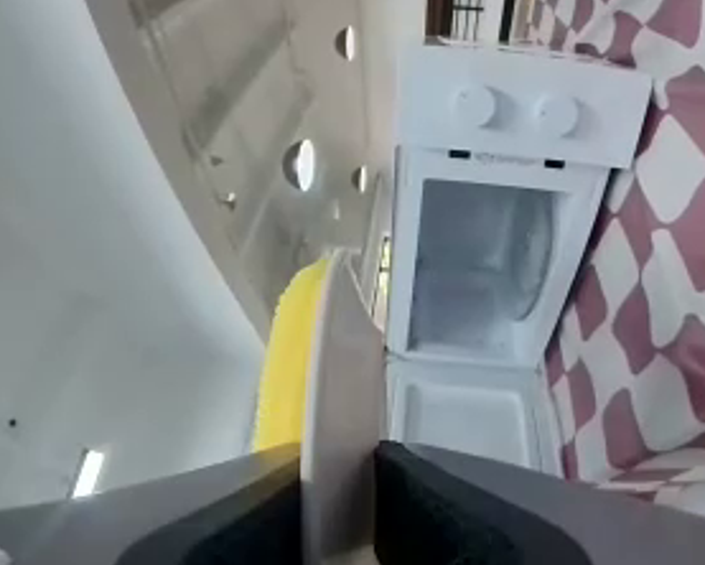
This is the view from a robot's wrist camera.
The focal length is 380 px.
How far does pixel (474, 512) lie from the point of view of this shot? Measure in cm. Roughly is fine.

7 centimetres

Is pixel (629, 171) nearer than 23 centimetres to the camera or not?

no

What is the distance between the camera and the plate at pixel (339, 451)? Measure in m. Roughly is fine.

0.10 metres

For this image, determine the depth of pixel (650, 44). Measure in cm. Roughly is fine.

28 centimetres

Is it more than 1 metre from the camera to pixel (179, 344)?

yes

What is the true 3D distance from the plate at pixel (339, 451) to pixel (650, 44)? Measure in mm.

451 millimetres

